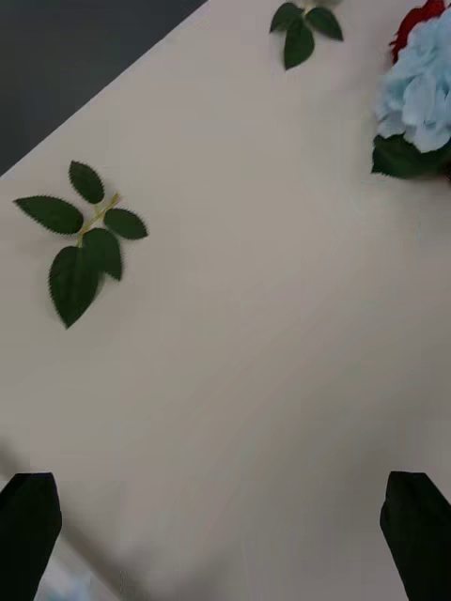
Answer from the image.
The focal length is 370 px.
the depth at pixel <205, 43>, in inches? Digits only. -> 18
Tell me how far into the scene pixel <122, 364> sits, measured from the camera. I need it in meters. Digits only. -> 0.33
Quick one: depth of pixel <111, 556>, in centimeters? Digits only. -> 29
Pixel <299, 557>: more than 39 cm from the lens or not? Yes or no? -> no
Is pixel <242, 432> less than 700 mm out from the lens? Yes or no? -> yes
